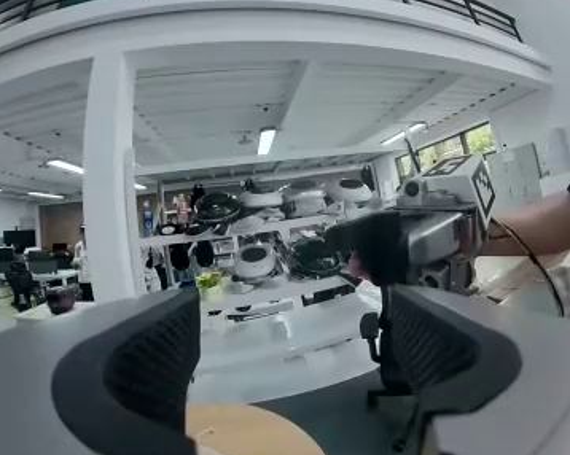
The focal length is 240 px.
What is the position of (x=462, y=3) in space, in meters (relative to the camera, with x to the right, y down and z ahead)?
(2.328, -2.750, 1.773)

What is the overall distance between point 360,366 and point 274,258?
1.118 m

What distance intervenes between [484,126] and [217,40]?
5070 mm

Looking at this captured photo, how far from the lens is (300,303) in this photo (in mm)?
2480

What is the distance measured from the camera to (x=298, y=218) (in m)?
1.532

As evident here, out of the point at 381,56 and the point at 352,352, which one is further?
the point at 352,352

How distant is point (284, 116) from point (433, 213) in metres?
2.948

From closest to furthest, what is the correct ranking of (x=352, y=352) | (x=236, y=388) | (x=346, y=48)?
(x=346, y=48) → (x=236, y=388) → (x=352, y=352)

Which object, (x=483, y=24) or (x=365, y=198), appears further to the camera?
(x=483, y=24)

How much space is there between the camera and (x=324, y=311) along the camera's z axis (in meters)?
2.026

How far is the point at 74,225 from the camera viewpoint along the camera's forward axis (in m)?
5.358

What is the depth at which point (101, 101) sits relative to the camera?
3.698ft

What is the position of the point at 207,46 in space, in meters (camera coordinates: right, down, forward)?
(-0.528, -1.149, 1.247)

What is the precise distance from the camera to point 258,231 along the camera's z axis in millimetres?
1447

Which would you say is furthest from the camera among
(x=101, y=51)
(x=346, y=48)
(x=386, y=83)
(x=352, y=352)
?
(x=386, y=83)

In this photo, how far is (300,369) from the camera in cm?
195.2

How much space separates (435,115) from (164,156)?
17.025ft

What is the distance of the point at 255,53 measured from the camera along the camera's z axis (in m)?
1.393

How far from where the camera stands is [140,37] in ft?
3.674

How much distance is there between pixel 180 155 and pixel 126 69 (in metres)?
2.955

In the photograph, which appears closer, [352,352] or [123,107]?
[123,107]

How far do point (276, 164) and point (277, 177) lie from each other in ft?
0.901

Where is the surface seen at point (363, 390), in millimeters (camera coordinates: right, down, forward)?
(459, 1019, 1361)
